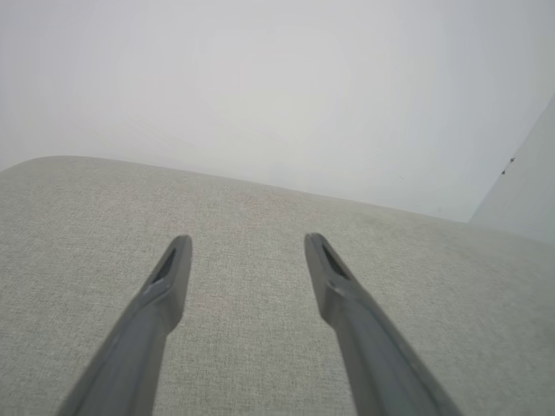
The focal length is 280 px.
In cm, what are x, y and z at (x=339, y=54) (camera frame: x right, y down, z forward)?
(12.4, -31.0, 57.2)

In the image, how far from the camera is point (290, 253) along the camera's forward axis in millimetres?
335

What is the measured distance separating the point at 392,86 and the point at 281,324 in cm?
57.6

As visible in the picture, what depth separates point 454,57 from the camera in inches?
24.26

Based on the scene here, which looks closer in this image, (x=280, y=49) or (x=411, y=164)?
(x=280, y=49)

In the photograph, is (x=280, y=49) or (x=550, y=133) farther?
(x=550, y=133)

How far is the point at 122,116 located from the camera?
1.847 ft

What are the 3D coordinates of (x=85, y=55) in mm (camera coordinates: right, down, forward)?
(-366, -294, 495)

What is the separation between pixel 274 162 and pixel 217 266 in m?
0.419

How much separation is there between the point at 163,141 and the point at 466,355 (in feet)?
1.990

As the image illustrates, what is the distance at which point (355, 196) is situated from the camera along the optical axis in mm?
751

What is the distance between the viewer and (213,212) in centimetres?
37.5

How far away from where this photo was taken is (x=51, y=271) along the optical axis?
237 mm

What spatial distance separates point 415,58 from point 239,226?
1.755ft

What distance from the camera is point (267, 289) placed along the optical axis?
0.280 m

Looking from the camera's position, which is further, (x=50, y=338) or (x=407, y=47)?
(x=407, y=47)

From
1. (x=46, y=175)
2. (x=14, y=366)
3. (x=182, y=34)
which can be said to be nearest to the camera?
(x=14, y=366)

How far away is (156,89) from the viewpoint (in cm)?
54.8

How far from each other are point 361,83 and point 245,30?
264 millimetres

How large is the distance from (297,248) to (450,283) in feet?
0.621

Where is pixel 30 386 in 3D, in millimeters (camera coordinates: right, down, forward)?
(-157, 115, 165)

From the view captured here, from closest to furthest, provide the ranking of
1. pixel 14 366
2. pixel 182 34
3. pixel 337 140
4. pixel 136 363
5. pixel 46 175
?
pixel 136 363, pixel 14 366, pixel 46 175, pixel 182 34, pixel 337 140

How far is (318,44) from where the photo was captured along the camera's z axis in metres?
0.555
